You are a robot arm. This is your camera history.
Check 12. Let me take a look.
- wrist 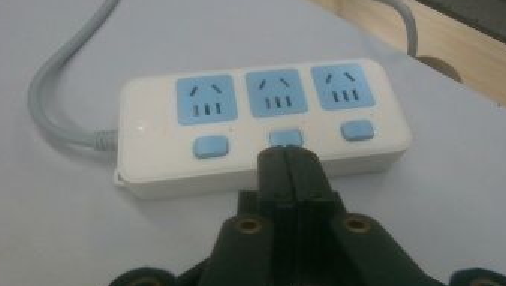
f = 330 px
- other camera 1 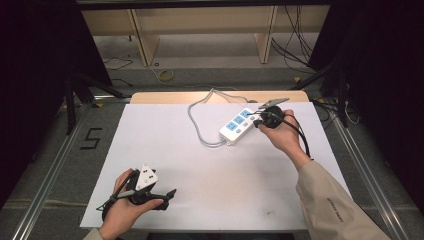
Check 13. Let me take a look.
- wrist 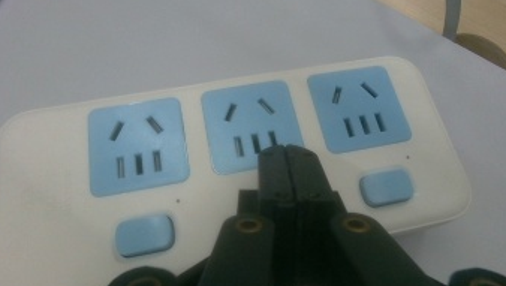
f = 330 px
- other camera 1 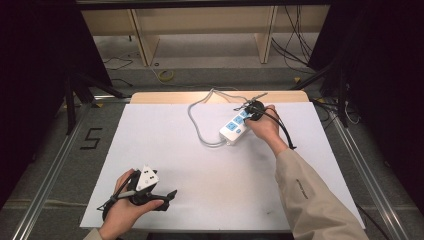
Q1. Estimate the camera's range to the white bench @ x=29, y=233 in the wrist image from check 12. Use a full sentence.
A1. Measured from the camera, the white bench @ x=29, y=233 in the wrist image from check 12 is 18.1 centimeters away.

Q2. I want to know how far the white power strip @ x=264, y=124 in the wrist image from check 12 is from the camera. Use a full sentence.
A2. Relative to the camera, the white power strip @ x=264, y=124 in the wrist image from check 12 sits at a depth of 18.5 centimeters.

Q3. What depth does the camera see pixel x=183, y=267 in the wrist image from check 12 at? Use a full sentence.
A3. Along the camera's viewing axis, pixel x=183, y=267 in the wrist image from check 12 is 17.5 centimeters out.

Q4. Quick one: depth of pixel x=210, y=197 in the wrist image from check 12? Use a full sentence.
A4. The distance from the camera to pixel x=210, y=197 in the wrist image from check 12 is 19.5 centimeters.

